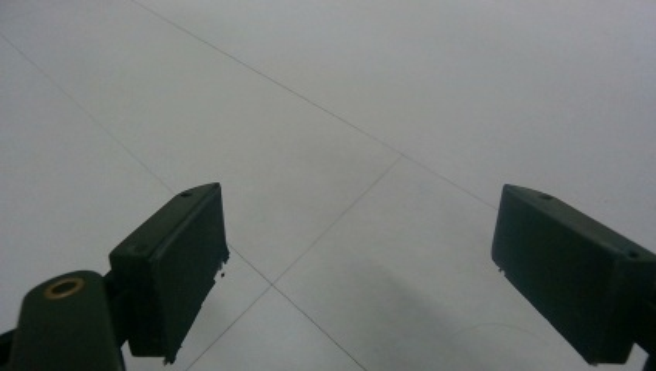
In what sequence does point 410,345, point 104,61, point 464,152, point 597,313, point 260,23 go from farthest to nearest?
point 260,23 → point 104,61 → point 464,152 → point 410,345 → point 597,313

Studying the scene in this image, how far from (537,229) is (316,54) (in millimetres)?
192

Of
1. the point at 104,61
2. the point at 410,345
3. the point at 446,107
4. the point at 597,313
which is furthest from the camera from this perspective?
the point at 104,61

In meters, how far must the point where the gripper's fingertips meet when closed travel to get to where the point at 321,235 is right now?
0.04

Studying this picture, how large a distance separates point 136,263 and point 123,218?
0.10m

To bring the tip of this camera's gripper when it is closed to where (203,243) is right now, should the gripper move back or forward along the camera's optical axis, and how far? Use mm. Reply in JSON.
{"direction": "back", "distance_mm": 29}

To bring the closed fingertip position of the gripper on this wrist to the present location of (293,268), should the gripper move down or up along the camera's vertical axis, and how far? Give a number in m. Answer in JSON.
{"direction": "down", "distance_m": 0.027}

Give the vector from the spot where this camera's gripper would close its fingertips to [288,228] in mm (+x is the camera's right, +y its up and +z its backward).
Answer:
(-26, -12, -35)

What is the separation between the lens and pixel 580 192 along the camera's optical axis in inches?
6.37

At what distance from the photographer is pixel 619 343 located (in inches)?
2.42

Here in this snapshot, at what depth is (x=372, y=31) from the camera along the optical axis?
0.25 metres

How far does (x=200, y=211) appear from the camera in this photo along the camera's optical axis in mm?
81

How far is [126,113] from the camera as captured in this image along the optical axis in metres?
0.19

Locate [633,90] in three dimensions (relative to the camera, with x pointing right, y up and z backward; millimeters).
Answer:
(195, 60, -213)

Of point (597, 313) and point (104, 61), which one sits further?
point (104, 61)

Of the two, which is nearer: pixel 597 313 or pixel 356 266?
pixel 597 313

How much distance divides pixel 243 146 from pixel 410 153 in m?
0.09

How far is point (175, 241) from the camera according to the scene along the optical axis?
0.07 meters

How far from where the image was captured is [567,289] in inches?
2.72

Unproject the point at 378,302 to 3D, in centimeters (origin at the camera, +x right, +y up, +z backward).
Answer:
(1.9, -4.5, -12.8)

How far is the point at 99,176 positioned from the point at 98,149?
20 mm

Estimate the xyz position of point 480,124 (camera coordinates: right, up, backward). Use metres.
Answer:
(0.087, 0.034, -0.190)

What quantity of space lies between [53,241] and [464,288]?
171 millimetres

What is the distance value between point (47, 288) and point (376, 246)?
109 millimetres

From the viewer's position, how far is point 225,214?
0.15 m

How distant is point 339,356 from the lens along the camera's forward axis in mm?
116

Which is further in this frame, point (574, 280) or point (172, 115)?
point (172, 115)
